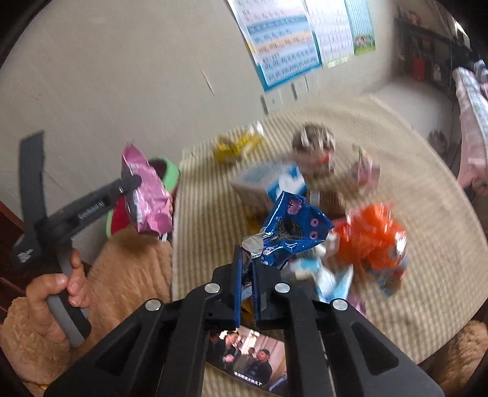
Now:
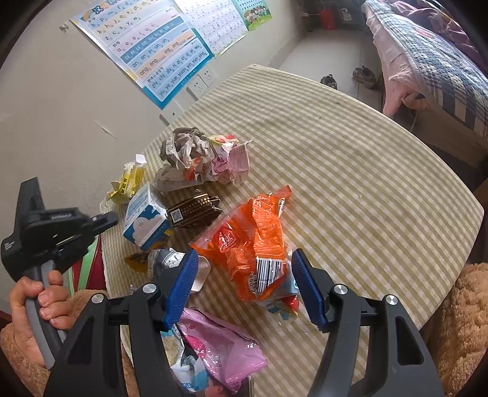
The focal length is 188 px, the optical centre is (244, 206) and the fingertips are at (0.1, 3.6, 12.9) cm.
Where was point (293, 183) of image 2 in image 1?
[402, 211]
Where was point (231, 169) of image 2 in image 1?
[369, 180]
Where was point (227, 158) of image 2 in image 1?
[369, 171]
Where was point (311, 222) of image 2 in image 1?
[410, 244]
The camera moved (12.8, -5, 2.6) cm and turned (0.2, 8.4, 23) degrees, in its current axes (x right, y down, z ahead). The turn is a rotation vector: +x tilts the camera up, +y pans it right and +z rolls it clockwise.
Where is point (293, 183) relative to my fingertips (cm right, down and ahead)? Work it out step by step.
Same point in image 1: (402, 211)
Lens distortion: too large to triangulate
Depth by eye ≈ 20.3 cm
Right of the camera ≈ 5.4 cm
Down from the camera ≈ -2.6 cm
From the fingertips = (right, down, depth) − fingertips = (5.4, -2.6, 20.3) − (0.1, 3.6, 12.9) = (5.3, -6.2, 7.4) cm
Between the fingers? no
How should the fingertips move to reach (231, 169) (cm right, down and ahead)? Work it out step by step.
Same point in image 1: (369, 180)
Lens distortion: too large to triangulate
Depth by eye ≈ 21.6 cm
Right of the camera = (x − centre x) × depth / focal length = (231 − 244) × 21.6 / 188 = -1.5 cm
Down from the camera = (y − centre y) × depth / focal length = (169 − 206) × 21.6 / 188 = -4.3 cm
From the fingertips = (right, down, depth) − fingertips = (-1.5, -4.3, 21.6) − (0.1, 3.6, 12.9) = (-1.6, -7.9, 8.7) cm
Between the fingers? no
